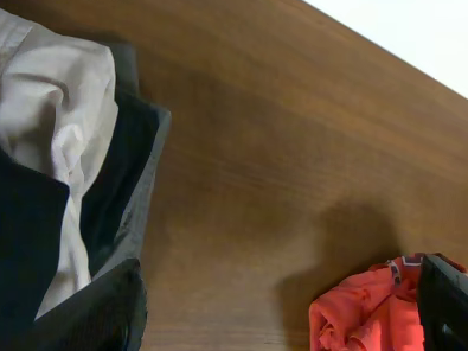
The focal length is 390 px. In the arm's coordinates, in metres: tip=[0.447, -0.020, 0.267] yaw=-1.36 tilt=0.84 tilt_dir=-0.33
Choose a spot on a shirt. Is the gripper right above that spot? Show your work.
Shirt: pixel (360, 310)
Going straight down, the gripper lands at: (127, 246)
Error right in the image ~ 0.237 m
Error up in the image ~ -0.065 m
Image right, in the arm's axes = (cos(yaw), sin(yaw)) = (cos(-1.36), sin(-1.36)) = (0.209, -0.978)
Image up, in the arm's axes = (-sin(yaw), cos(yaw)) = (0.978, 0.209)
Move = error right * image right + error up * image up = 0.237 * (0.209, -0.978) + (-0.065) * (0.978, 0.209) = (-0.014, -0.245) m
New position = tip + move = (0.447, -0.020) + (-0.014, -0.245) = (0.433, -0.265) m
Length of the move = sqrt((-0.014)**2 + (-0.245)**2) = 0.245 m
Lined up (within 0.02 m)? 0.245 >= 0.02, so no
